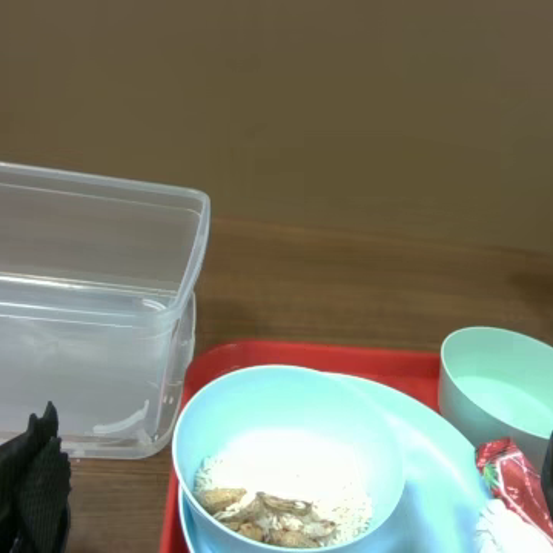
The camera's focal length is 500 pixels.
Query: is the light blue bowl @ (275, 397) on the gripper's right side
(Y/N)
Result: N.
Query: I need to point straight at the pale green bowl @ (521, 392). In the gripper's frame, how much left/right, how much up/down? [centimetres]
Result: Right: 17.7 centimetres; down: 19.0 centimetres.
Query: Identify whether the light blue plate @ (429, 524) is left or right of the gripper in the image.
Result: Right.
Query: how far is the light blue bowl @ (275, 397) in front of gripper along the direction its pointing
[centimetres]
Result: About 17.7 centimetres.
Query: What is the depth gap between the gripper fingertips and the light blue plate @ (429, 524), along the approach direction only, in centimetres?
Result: About 12.3 centimetres.
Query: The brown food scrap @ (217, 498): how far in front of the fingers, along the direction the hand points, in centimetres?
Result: About 10.9 centimetres.
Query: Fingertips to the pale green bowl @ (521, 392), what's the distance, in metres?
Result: About 0.362 metres.
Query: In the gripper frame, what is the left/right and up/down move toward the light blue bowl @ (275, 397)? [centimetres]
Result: Left: 1.8 centimetres; down: 13.2 centimetres.
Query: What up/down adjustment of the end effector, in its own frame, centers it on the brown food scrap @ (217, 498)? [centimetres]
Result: Down: 14.2 centimetres.
